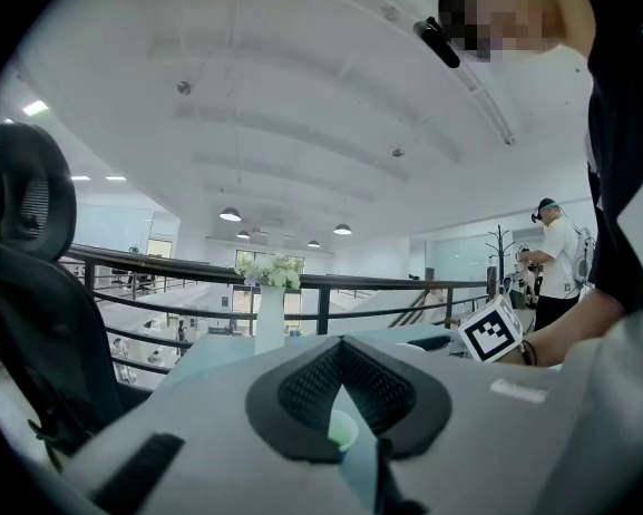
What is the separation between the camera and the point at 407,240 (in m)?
4.226

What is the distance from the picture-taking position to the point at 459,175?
9.082 feet

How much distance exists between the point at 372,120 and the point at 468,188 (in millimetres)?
2422

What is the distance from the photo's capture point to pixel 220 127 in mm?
2603

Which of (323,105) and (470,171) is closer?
(323,105)

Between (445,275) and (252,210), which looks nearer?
(445,275)

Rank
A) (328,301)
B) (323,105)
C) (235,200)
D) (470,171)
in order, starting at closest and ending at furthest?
(328,301) → (323,105) → (470,171) → (235,200)

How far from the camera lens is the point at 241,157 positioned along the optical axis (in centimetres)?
360.2

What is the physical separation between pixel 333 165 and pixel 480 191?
3305 millimetres

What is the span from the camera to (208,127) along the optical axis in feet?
8.363

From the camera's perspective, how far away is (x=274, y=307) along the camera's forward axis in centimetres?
47.9

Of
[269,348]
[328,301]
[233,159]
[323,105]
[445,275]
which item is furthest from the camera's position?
[445,275]

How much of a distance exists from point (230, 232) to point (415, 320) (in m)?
6.603

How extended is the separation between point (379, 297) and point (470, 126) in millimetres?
3378

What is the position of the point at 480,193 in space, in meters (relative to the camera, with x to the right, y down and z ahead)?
(3.153, -1.296, 2.390)

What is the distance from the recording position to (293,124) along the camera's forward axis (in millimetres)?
2642

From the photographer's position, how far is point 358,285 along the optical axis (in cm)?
102.8

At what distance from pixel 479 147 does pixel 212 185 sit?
6.660m

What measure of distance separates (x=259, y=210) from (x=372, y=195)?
3.892m

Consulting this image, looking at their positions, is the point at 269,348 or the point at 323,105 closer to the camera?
the point at 269,348

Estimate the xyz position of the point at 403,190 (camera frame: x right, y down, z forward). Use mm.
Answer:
(2275, -1897, 4162)

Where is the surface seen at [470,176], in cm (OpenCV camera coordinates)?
(310.6, -172.2, 254.5)

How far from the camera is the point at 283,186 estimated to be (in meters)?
4.589
